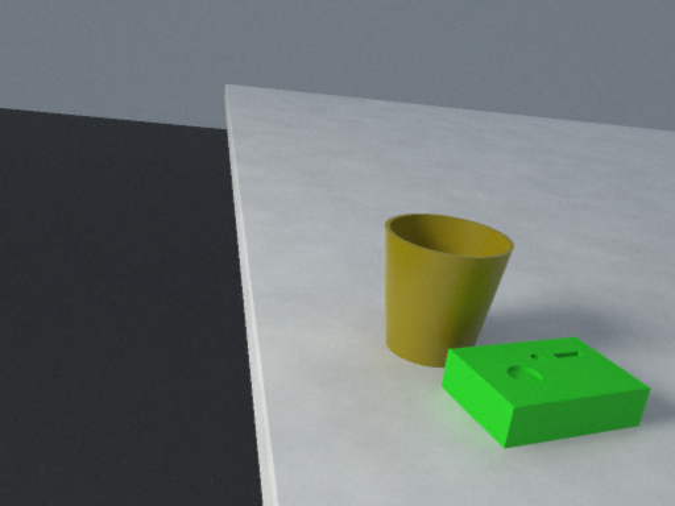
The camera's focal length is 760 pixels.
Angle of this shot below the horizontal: 20 degrees
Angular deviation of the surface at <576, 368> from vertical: 90 degrees
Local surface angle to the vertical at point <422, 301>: 9 degrees
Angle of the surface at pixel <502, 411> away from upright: 0 degrees
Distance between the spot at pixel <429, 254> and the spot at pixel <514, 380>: 9 centimetres
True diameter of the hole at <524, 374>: 2 centimetres
